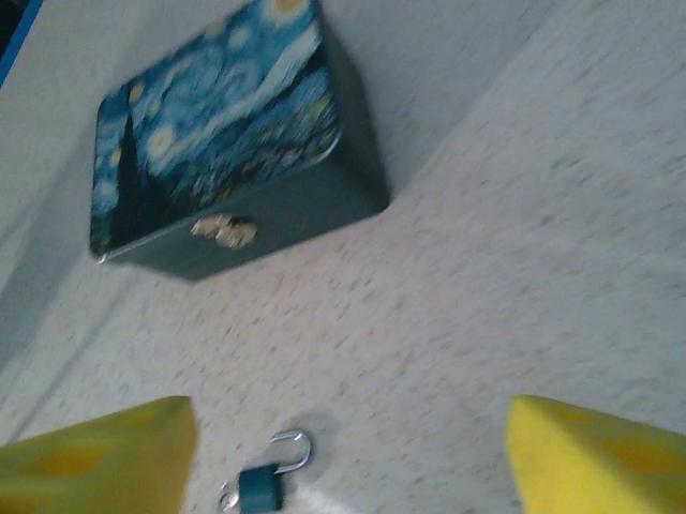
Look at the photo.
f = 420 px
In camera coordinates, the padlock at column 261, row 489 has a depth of twenty-three centimetres.
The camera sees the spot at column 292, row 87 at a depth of twenty-one centimetres.
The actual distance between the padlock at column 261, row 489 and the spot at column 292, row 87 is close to twenty-two centimetres.
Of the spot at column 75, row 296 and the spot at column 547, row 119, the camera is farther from the spot at column 75, row 296.
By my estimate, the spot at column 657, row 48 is twenty-one centimetres from the camera.
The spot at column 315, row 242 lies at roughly twenty-seven centimetres from the camera.
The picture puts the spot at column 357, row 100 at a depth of twenty-five centimetres.
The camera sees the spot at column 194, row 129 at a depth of twenty-four centimetres.
